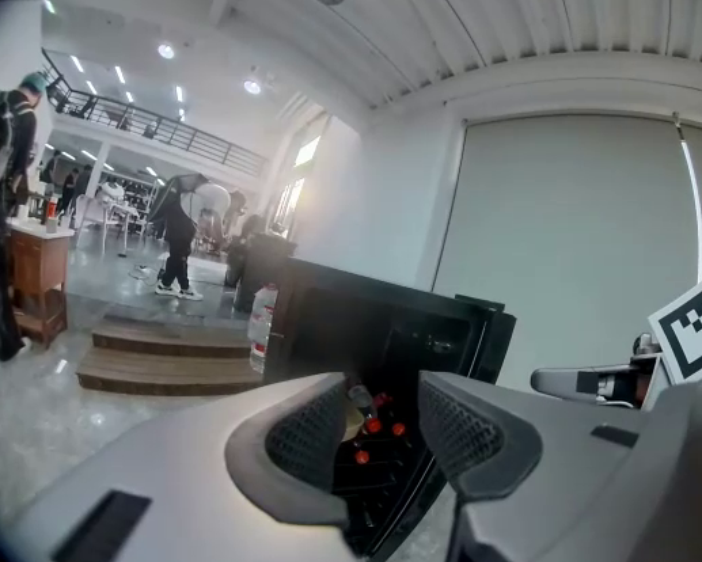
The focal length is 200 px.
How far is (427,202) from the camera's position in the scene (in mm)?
1527

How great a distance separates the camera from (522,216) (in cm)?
112.5

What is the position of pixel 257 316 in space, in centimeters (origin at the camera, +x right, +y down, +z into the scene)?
(-83.6, 32.0, 179.2)

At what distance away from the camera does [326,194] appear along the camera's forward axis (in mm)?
2717

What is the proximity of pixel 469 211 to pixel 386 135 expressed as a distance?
1433mm

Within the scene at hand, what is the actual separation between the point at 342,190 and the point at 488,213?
1.729 meters

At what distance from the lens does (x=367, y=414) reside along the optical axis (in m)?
0.517

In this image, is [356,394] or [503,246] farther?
[503,246]

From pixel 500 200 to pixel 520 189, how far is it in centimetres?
17.9

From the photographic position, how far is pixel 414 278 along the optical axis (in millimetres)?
1491

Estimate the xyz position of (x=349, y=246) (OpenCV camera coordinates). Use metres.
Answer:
(-0.018, -0.359, 2.133)

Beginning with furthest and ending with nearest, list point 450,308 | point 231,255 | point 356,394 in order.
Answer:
point 231,255 > point 356,394 > point 450,308

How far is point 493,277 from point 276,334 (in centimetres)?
143.4

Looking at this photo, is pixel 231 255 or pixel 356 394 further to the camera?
pixel 231 255

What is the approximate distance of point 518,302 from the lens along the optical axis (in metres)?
1.078

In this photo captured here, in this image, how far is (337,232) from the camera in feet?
7.696

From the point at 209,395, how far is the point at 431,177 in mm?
2389

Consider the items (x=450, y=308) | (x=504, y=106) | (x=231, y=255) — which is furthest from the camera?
(x=231, y=255)

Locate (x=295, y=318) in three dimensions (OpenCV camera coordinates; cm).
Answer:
(-8.5, 5.7, 31.4)

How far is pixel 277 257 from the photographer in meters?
2.357

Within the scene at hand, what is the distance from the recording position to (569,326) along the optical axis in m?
0.812

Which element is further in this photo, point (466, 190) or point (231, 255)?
point (231, 255)

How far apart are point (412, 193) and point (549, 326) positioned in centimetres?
145.6
